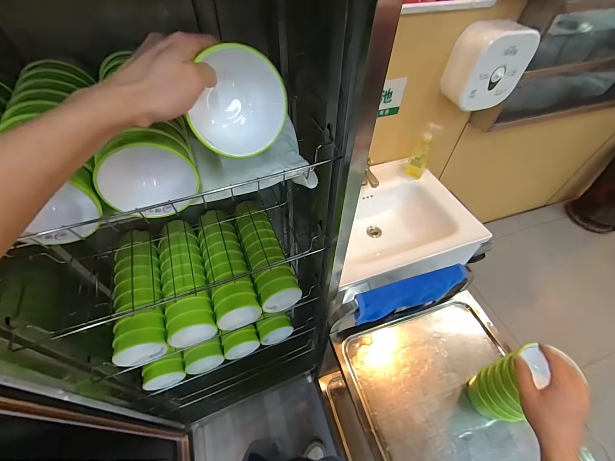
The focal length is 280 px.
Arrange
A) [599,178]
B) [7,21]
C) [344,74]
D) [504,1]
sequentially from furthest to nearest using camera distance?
[599,178] > [504,1] > [7,21] > [344,74]

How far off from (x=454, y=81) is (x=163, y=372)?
48.83 inches

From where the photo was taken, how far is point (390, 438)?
618mm

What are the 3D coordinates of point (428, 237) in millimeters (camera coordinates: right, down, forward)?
(453, 27, 1055)

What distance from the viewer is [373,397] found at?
664 millimetres

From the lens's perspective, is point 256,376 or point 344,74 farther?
point 256,376

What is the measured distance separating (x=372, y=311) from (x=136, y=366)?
0.571m

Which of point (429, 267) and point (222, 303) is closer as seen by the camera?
point (222, 303)

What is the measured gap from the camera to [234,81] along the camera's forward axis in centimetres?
33.3

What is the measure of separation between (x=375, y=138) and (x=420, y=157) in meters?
0.194

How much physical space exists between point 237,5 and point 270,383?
4.252ft

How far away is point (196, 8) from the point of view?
19.97 inches

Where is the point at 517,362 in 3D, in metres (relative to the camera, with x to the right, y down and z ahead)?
(0.327, 0.205, 0.437)

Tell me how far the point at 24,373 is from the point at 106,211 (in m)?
0.346

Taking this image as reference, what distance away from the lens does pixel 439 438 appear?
61.9cm

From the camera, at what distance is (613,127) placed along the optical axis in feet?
5.067

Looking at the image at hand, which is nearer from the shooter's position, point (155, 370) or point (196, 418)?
point (155, 370)

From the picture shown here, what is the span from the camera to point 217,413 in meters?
1.200

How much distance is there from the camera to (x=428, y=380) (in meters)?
0.683

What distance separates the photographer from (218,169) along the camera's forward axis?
0.446 metres

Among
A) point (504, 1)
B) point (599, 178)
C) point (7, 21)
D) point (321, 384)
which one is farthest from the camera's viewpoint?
point (599, 178)

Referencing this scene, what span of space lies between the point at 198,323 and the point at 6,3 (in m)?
0.648

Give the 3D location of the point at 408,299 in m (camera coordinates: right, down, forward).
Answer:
(0.253, 0.172, 0.703)
